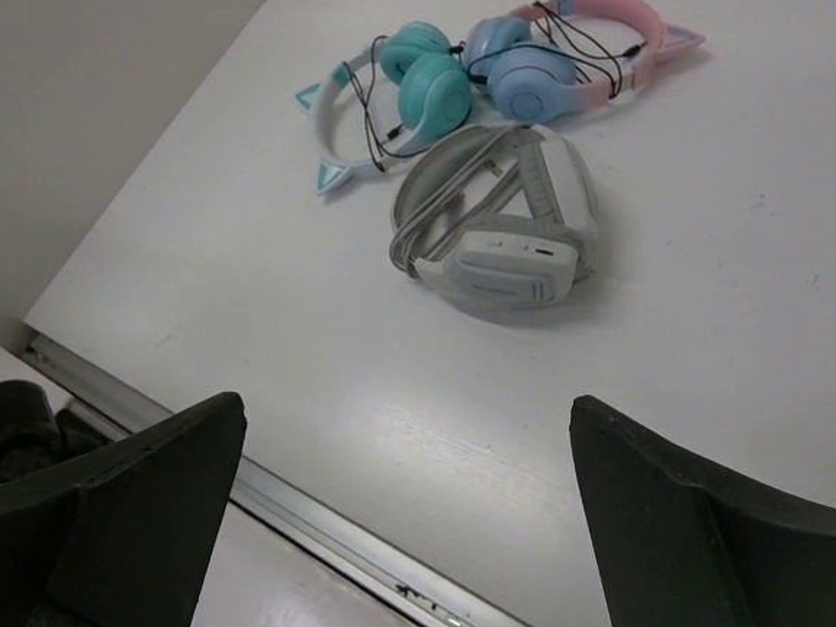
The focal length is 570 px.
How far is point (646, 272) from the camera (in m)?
0.505
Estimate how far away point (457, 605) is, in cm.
43.7
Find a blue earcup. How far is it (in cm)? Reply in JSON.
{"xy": [527, 80], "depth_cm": 56.0}
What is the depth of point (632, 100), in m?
0.594
